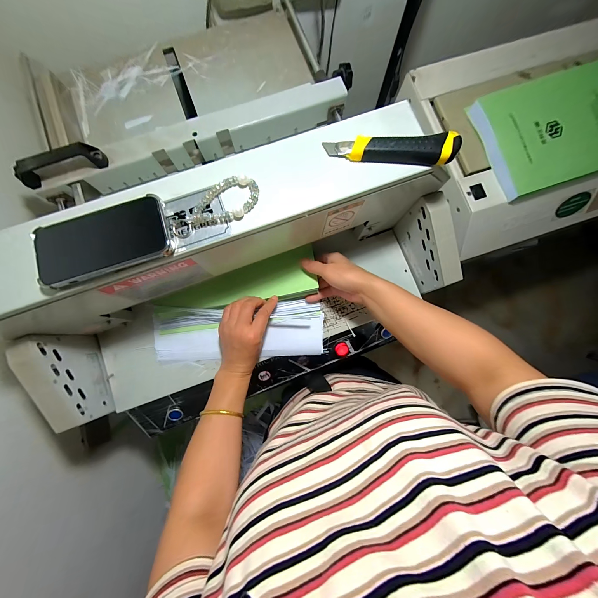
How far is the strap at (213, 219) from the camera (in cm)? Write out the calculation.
Edge pixels: (173, 235), (258, 185)
Actual size across the line of sight ≈ 11.7 cm
Apparent size = √((258 - 173)² + (235 - 185)²) = 99 px
Focal length ≈ 250 px
Depth = focal length · actual size / apparent size = 250 · 11.7 / 99 = 29.5 cm
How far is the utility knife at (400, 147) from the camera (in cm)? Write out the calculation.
Edge pixels: (327, 154), (461, 148)
Actual size across the line of sight ≈ 16.4 cm
Apparent size = √((461 - 327)² + (154 - 148)²) = 134 px
Depth = focal length · actual size / apparent size = 250 · 16.4 / 134 = 30.6 cm
